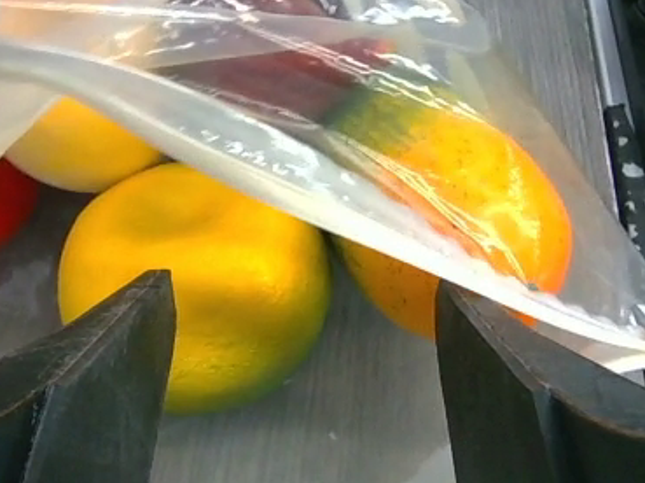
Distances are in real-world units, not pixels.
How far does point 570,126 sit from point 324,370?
16.1 centimetres

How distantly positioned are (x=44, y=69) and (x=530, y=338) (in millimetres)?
102

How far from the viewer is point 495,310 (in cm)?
12.1

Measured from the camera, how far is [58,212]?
0.850ft

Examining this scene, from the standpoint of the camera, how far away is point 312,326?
0.647 feet

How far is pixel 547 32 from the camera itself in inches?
13.30

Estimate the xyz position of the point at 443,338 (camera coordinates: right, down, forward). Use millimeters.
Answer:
(24, 20, 141)

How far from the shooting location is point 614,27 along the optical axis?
34.1cm

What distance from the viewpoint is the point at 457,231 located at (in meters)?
0.148

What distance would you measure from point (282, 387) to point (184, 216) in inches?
2.96

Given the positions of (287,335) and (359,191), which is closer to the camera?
(359,191)

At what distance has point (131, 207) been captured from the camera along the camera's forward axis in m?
0.190

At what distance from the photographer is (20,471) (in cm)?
7.1

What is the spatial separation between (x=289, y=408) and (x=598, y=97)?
0.675 ft

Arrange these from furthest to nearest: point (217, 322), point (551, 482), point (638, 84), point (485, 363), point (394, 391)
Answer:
point (638, 84) → point (394, 391) → point (217, 322) → point (485, 363) → point (551, 482)

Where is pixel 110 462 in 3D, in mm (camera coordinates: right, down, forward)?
(-31, 33, 103)

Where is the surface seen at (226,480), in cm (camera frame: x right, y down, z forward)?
(-3.0, 7.4, 21.5)

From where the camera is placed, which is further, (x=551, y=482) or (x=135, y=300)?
(x=135, y=300)

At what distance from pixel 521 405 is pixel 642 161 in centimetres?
24.2

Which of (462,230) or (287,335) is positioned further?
(287,335)

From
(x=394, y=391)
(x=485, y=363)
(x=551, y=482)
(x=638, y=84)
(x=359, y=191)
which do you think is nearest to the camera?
(x=551, y=482)

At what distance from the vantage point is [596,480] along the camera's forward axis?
0.220 ft
